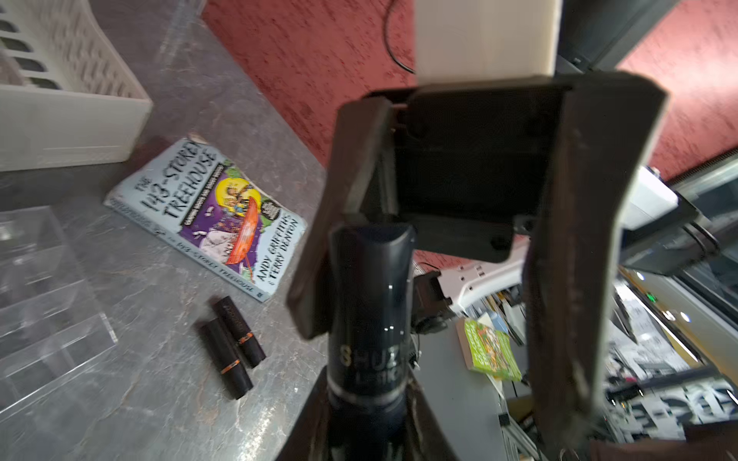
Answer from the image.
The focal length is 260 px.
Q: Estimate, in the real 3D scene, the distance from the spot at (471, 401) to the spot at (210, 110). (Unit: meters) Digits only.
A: 0.813
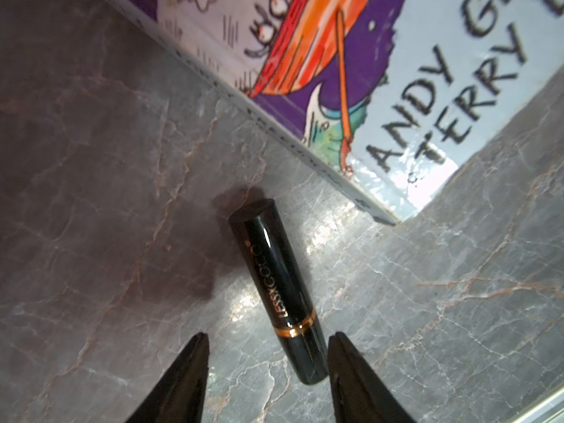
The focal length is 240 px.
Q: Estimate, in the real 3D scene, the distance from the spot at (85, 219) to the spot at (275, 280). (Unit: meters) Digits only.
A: 0.081
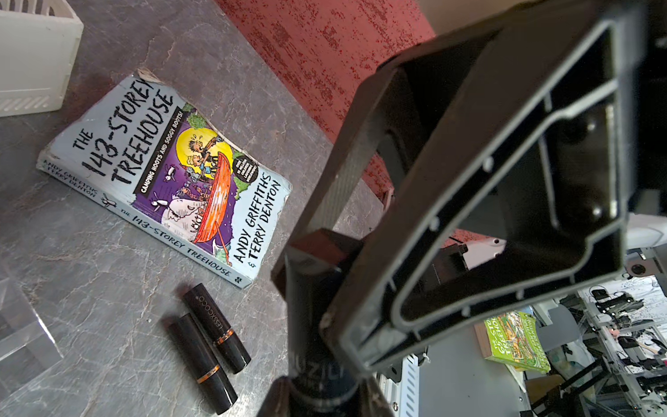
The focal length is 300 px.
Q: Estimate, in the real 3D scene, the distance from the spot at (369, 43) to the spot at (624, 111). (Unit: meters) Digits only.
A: 0.587
